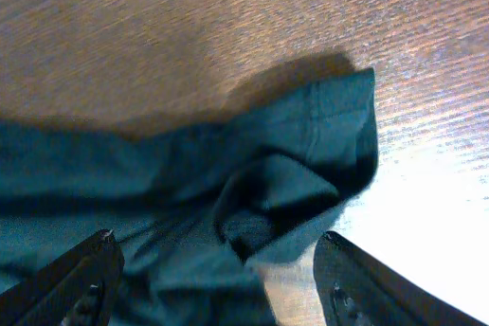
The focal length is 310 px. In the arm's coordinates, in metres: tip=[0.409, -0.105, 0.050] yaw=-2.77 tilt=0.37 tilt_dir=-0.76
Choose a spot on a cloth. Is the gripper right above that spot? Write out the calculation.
Cloth: at (217, 197)
Going straight down, the gripper lands at: (234, 225)
Gap right in the picture ≈ -0.009 m
Gap up in the picture ≈ 0.013 m
Picture right, in the arm's axes = (cos(yaw), sin(yaw)) = (cos(-2.77), sin(-2.77)) = (-0.932, -0.363)
Picture up, in the arm's axes = (-sin(yaw), cos(yaw)) = (0.363, -0.932)
Move = gap right × picture right + gap up × picture up = -0.009 × (-0.932, -0.363) + 0.013 × (0.363, -0.932) = (0.013, -0.009) m
Target = tip + move = (0.409, -0.105) + (0.013, -0.009) = (0.422, -0.114) m
Length of the move = √(0.013² + (-0.009)²) = 0.016 m
Lined up (within 0.02 m)? 0.016 < 0.02, so yes
